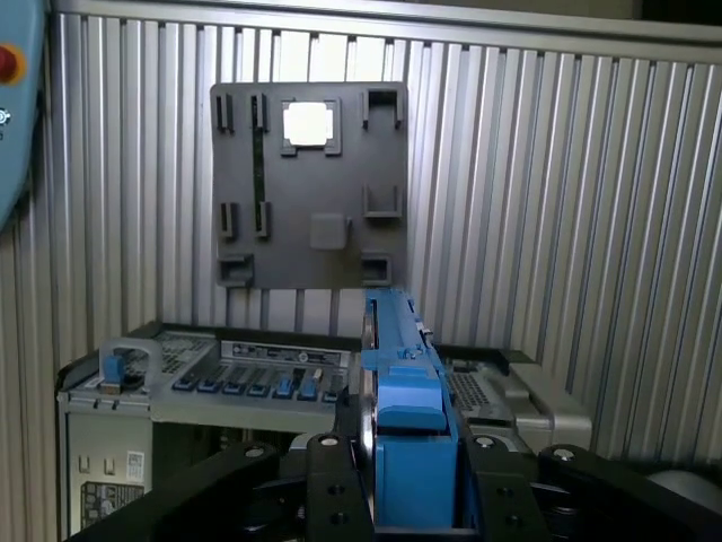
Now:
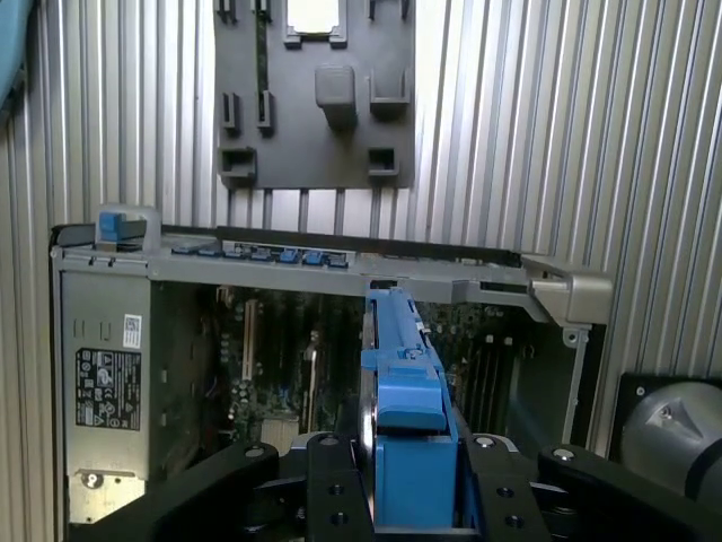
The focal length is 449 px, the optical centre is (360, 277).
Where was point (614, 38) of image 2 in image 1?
[601, 144]
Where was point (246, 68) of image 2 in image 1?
[243, 176]
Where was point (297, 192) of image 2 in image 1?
[293, 291]
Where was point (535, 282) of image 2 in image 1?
[518, 419]
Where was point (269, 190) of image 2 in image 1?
[266, 289]
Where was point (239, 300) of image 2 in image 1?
hidden
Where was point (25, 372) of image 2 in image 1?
[29, 458]
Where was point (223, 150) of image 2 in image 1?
[221, 261]
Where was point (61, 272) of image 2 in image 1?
[67, 414]
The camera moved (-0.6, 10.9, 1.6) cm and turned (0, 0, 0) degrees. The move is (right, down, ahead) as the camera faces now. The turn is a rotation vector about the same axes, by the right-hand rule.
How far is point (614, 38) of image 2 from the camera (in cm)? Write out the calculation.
Match in image 1: (601, 144)
Lens distortion: small
Without the rotation = (601, 144) rotated by (0, 0, 0) degrees = (601, 144)
Parallax in y = 144 − 38 = 106 px
Pixels from centre = 144 − 277 = -133 px
Depth = (focal length × move down − pixels from centre × move ahead) ÷ parallax = (449 × 10.9 − (-133) × 1.6) ÷ 106 = (4894.1 − (-212.8)) ÷ 106 = 5106.9 ÷ 106 = 48.2 cm
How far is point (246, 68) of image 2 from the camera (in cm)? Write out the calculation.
Match in image 1: (243, 176)
Lens distortion: small
Without the rotation = (243, 176) rotated by (0, 0, 0) degrees = (243, 176)
Parallax in y = 176 − 68 = 108 px
Pixels from centre = 176 − 277 = -101 px
Depth = (focal length × move down − pixels from centre × move ahead) ÷ parallax = (449 × 10.9 − (-101) × 1.6) ÷ 108 = (4894.1 − (-161.6)) ÷ 108 = 5055.7 ÷ 108 = 46.8 cm
